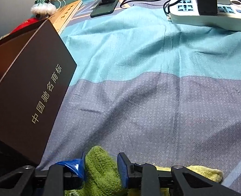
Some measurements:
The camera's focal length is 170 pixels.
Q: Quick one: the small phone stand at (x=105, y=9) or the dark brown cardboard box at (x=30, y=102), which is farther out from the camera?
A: the small phone stand
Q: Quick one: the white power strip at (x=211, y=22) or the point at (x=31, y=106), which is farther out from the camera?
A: the white power strip at (x=211, y=22)
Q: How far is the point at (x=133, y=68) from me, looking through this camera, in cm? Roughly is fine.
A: approximately 27 centimeters
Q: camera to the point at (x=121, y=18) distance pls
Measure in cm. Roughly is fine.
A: approximately 36 centimeters
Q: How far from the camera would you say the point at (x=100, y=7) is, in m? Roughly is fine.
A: approximately 0.48 meters
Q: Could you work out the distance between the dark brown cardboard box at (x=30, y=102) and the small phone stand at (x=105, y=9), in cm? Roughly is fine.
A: approximately 37 centimeters
